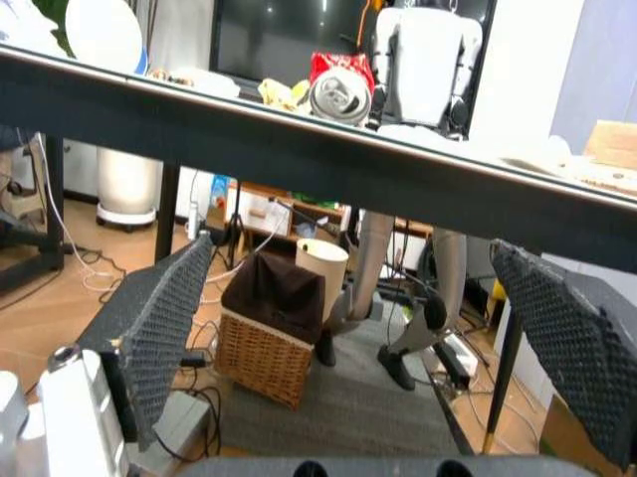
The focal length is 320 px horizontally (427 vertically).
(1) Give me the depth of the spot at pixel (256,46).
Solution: Depth: 235.1 cm.
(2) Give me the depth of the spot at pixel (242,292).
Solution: Depth: 115.1 cm.
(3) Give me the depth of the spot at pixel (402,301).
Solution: Depth: 202.3 cm.
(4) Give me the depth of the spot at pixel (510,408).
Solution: Depth: 149.0 cm.
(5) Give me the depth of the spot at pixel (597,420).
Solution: Depth: 7.9 cm.
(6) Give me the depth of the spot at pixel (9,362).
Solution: Depth: 109.1 cm.
